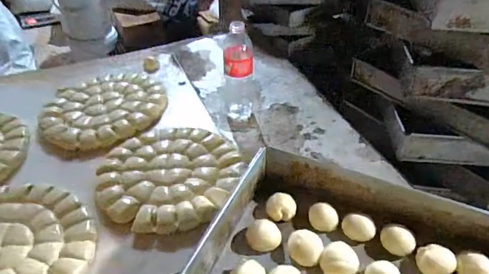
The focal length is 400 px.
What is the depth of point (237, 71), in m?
0.868
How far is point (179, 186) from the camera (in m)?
0.762
